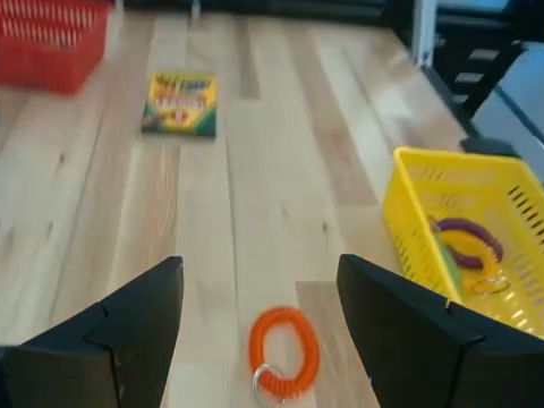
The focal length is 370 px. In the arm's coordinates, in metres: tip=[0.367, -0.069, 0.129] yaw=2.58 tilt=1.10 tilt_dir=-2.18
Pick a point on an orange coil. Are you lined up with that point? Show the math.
Orange coil: at (281, 387)
Where the gripper would land if lowered straight down: (228, 405)
Error right in the image ≈ 0.031 m
Error up in the image ≈ 0.010 m
Image right, in the arm's axes = (cos(yaw), sin(yaw)) = (cos(2.58), sin(2.58)) = (-0.846, 0.533)
Image up, in the arm's axes = (-sin(yaw), cos(yaw)) = (-0.533, -0.846)
Move = error right × image right + error up × image up = 0.031 × (-0.846, 0.533) + 0.010 × (-0.533, -0.846) = (-0.032, 0.008) m
Goal = tip + move = (0.367, -0.069) + (-0.032, 0.008) = (0.335, -0.061) m
Distance to move = √((-0.032)² + 0.008²) = 0.033 m
Lined up (within 0.02 m)? 0.033 ≥ 0.02, so no
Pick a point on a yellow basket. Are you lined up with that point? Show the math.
Yellow basket: at (483, 188)
Where the gripper would land if lowered straight down: (228, 405)
Error right in the image ≈ 0.214 m
Error up in the image ≈ 0.164 m
Image right, in the arm's axes = (cos(yaw), sin(yaw)) = (cos(2.58), sin(2.58)) = (-0.846, 0.533)
Image up, in the arm's axes = (-sin(yaw), cos(yaw)) = (-0.533, -0.846)
Move = error right × image right + error up × image up = 0.214 × (-0.846, 0.533) + 0.164 × (-0.533, -0.846) = (-0.268, -0.025) m
Goal = tip + move = (0.367, -0.069) + (-0.268, -0.025) = (0.099, -0.094) m
Distance to move = √((-0.268)² + (-0.025)²) = 0.269 m
Lined up (within 0.02 m)? 0.269 ≥ 0.02, so no
